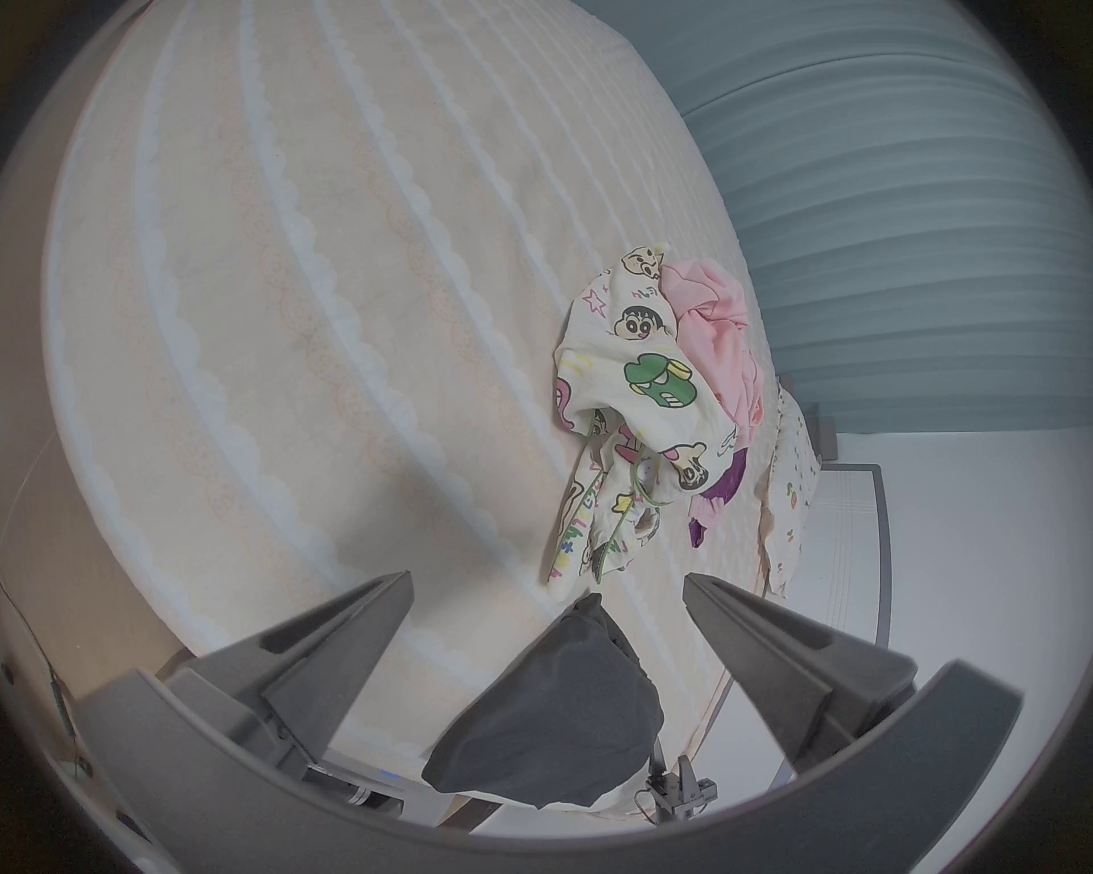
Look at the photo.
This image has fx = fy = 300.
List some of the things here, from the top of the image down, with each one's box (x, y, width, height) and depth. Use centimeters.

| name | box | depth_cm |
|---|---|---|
| white cartoon print clothing | [548, 245, 189, 356] | 16.6 |
| pink clothing | [660, 259, 104, 191] | 21.7 |

